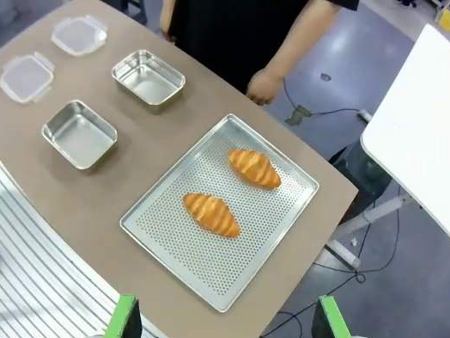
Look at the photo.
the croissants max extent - 13.0 centimeters
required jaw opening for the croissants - 7.3 centimeters
